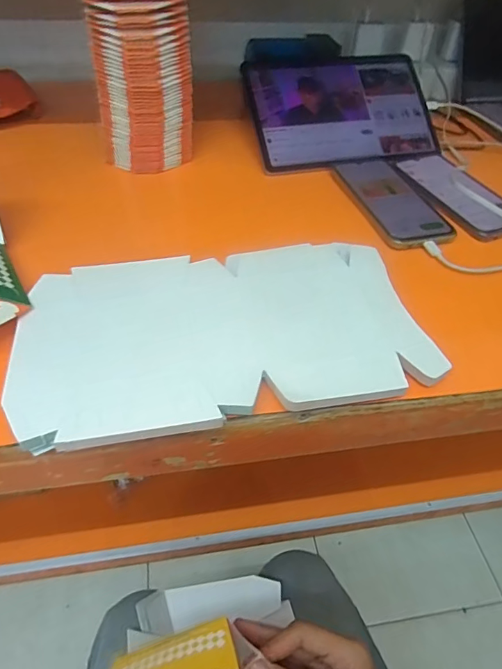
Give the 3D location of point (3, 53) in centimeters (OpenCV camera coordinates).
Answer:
(-40.0, -45.4, 73.0)

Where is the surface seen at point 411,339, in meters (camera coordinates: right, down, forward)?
(0.131, 0.004, 0.366)

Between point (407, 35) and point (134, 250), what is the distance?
1.876 ft

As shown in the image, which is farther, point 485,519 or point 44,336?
point 485,519

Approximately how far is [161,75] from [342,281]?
0.306m

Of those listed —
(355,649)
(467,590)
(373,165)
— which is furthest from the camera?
(467,590)

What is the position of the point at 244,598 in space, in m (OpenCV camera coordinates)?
(-0.008, 0.300, 0.513)

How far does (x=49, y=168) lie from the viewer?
0.556m

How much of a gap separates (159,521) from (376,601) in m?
0.525

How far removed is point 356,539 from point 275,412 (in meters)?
0.877

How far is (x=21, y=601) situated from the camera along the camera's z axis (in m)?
0.954

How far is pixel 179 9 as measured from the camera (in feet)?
1.562

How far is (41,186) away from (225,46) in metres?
0.418

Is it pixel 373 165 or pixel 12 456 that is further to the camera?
pixel 373 165

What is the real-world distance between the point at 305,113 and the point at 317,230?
18.1 cm

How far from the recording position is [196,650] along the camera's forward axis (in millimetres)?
317

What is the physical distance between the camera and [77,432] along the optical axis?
29.6cm

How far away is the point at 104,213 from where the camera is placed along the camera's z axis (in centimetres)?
53.9

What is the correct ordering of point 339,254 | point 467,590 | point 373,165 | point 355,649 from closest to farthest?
point 355,649
point 339,254
point 373,165
point 467,590

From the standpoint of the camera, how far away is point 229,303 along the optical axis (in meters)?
0.393

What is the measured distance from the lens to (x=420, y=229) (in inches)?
18.91

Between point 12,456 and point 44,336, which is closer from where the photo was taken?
point 12,456

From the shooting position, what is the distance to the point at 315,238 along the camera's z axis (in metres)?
0.524
